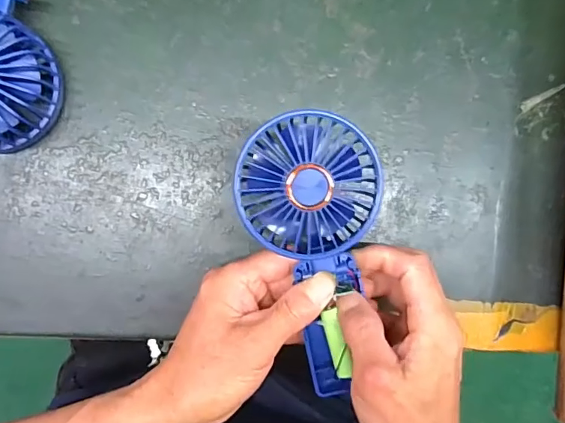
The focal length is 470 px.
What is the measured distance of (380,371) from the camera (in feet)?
0.86

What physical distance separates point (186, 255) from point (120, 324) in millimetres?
68

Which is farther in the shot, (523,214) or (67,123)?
(523,214)

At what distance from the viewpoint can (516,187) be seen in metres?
0.37

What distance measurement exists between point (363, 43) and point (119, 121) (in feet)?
0.61

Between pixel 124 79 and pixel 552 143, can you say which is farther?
pixel 552 143

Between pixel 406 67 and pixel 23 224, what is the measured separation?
11.74 inches

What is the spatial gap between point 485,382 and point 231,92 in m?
1.06

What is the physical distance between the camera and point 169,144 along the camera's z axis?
33.7 centimetres

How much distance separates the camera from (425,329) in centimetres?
26.9

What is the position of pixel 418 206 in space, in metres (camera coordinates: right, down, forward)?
(0.103, -0.004, 0.356)

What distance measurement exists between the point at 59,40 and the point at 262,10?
14.2 cm

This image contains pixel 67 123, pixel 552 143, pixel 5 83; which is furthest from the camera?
pixel 552 143

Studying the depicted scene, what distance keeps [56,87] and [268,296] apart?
195 mm

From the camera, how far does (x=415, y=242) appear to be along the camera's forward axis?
0.36m

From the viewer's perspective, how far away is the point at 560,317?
372 millimetres

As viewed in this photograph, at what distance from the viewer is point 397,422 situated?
26.1cm

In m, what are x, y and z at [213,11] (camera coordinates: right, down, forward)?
(-0.049, -0.143, 0.339)

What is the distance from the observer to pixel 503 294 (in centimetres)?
36.6

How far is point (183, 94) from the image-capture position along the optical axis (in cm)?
33.7

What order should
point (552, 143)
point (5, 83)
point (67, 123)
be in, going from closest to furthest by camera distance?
1. point (5, 83)
2. point (67, 123)
3. point (552, 143)

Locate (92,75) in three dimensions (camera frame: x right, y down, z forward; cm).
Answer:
(-13.2, -9.5, 33.1)

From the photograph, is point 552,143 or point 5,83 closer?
point 5,83
